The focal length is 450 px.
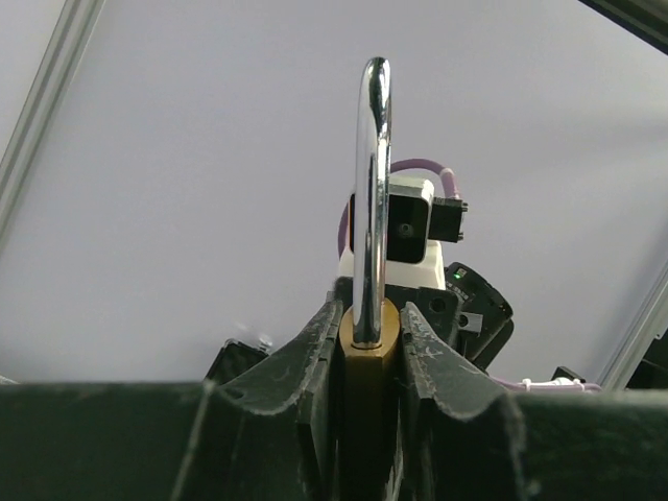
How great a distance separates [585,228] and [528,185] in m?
0.122

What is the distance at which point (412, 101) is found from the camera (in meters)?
0.708

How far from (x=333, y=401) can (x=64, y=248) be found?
80.0 cm

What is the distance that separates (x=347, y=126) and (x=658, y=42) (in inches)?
103.23

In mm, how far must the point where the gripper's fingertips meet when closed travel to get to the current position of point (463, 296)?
166

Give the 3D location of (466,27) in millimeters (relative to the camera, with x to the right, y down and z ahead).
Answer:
(208, -351, 689)

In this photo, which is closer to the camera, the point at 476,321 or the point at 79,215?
the point at 476,321

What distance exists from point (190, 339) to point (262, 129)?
1.213 ft

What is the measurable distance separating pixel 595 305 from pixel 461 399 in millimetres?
786

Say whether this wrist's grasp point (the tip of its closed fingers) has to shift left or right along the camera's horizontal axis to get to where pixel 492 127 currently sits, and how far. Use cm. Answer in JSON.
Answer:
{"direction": "right", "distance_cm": 24.4}

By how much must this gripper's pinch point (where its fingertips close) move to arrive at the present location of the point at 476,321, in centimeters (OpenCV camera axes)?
(7.8, 2.5, 12.6)

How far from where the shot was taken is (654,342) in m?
0.815

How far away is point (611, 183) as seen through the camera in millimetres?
701

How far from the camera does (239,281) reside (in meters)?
0.764

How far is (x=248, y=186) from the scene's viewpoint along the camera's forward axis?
74.5cm

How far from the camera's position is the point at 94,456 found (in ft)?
0.107

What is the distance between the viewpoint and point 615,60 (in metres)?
0.678

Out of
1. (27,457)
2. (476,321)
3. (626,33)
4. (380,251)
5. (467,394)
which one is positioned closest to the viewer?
(27,457)

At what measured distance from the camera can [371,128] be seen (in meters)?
0.101

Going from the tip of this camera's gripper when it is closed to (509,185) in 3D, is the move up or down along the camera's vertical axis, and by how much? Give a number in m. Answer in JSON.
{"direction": "up", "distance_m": 0.127}

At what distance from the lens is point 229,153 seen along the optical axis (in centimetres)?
74.1

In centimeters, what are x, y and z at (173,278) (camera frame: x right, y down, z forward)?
(-26.4, 4.6, 77.0)

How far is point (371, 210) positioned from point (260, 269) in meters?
0.672

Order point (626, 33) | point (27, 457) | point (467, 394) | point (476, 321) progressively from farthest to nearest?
point (626, 33) > point (476, 321) > point (467, 394) > point (27, 457)

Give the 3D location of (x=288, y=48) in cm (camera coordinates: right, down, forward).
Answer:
(-7.0, -31.7, 71.4)

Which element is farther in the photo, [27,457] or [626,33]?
[626,33]

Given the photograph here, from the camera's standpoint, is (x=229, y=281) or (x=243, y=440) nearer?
(x=243, y=440)
